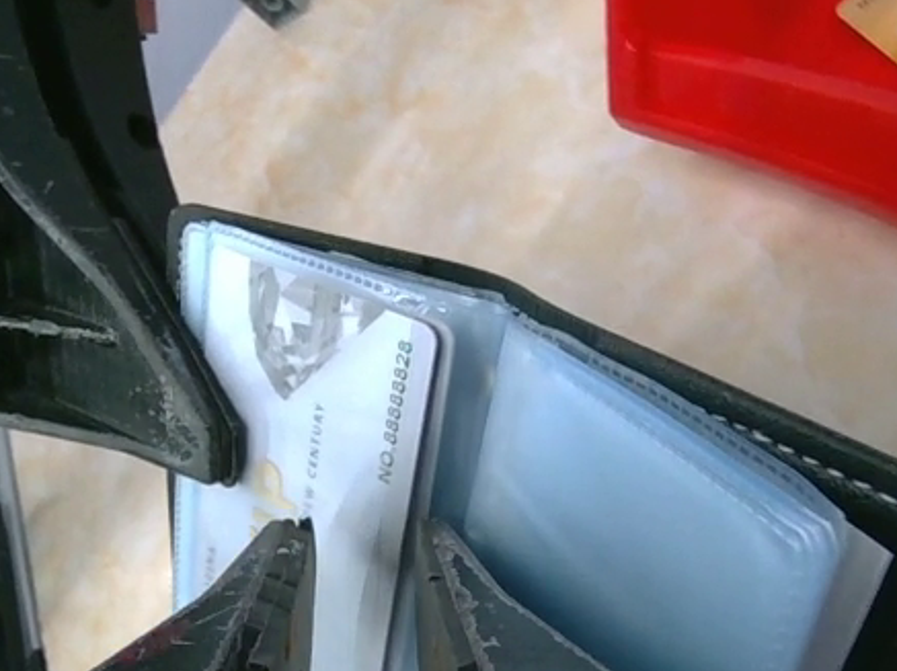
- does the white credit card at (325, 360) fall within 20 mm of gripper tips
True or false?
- False
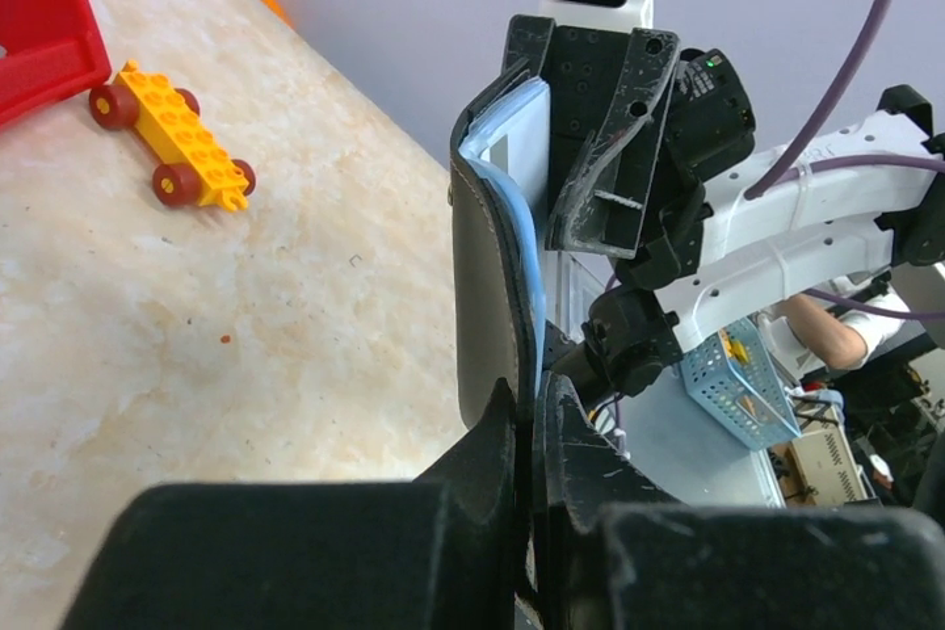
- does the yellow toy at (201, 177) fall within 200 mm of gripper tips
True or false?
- False
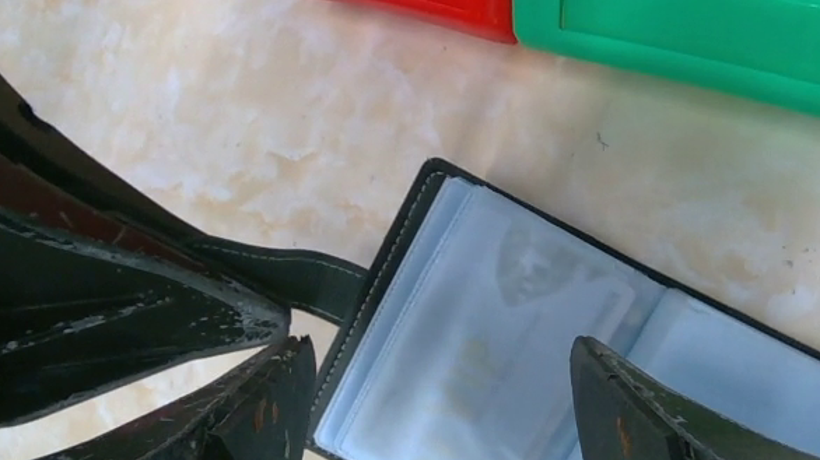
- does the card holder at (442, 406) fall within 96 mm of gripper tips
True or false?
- True
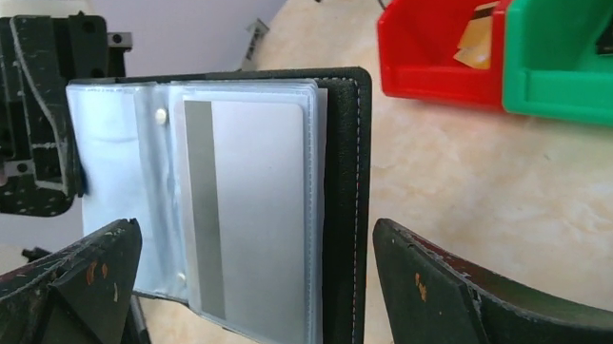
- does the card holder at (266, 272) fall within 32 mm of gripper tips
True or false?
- True
